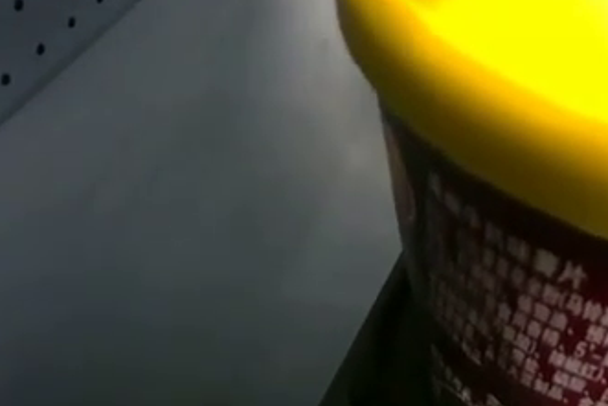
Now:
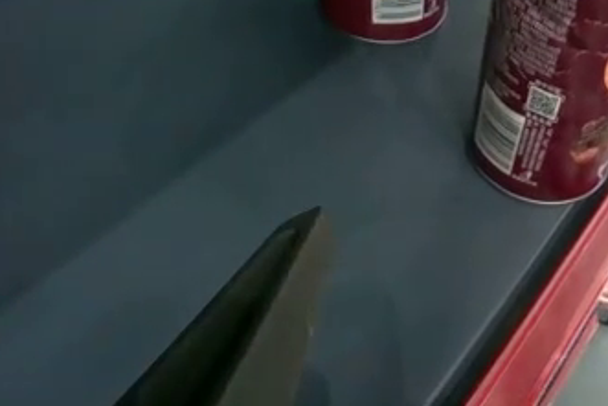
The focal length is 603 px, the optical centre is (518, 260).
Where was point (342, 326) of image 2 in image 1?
out of view
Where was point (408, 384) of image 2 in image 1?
out of view
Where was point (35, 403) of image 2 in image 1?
out of view
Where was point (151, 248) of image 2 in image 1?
out of view
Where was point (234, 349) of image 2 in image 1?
on the gripper
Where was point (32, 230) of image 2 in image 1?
out of view
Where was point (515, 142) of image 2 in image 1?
out of view
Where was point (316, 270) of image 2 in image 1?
on the gripper
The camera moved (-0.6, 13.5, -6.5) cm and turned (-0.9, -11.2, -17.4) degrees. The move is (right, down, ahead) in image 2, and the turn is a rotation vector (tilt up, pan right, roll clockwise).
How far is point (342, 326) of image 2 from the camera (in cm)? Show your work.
Match in image 1: out of view, so can't triangulate
Depth by eye ≈ 21.4 cm
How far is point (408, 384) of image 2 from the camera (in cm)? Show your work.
Match in image 1: out of view, so can't triangulate
Depth by eye ≈ 20.5 cm
